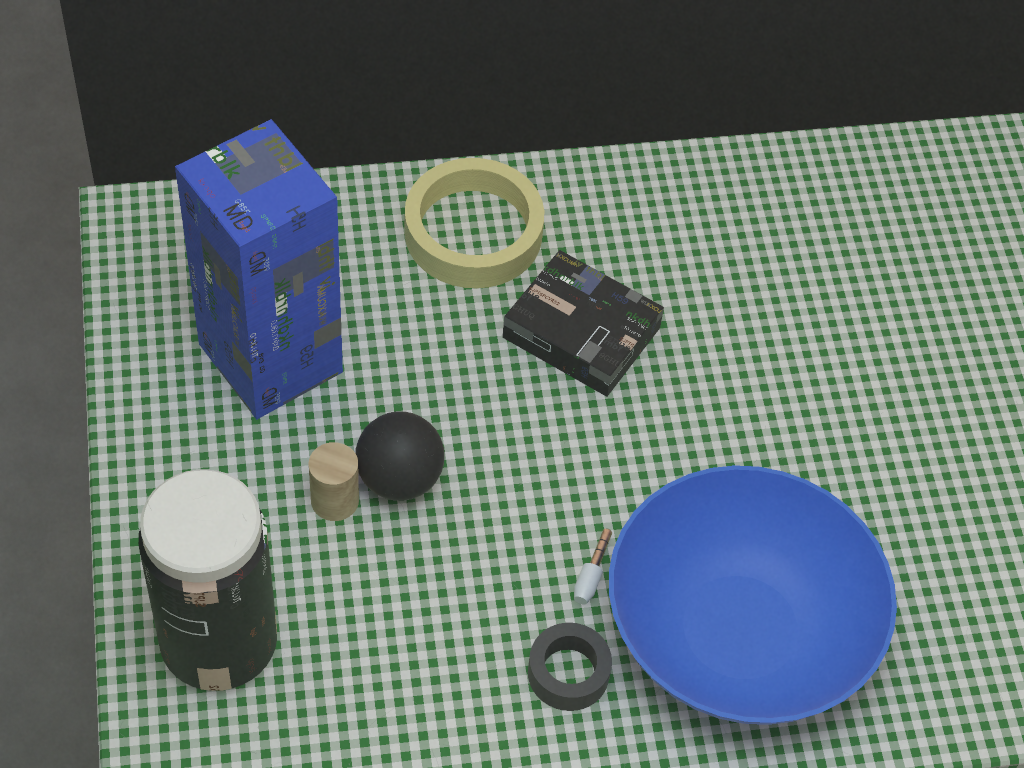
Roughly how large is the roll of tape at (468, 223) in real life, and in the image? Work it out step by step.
Physical size ~ 9.5 cm
Edges: (405, 223), (543, 223)
Apparent size = 543 - 405 = 138 px
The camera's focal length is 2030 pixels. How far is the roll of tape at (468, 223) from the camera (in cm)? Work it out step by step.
Depth = focal length * physical size / apparent size = 2030 * 9.5 / 138 = 139.7 cm
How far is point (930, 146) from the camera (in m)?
1.49
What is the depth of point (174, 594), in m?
1.12
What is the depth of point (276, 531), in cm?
128.4
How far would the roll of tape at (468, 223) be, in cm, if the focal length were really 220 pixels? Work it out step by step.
Depth = focal length * physical size / apparent size = 220 * 9.5 / 138 = 15.1 cm
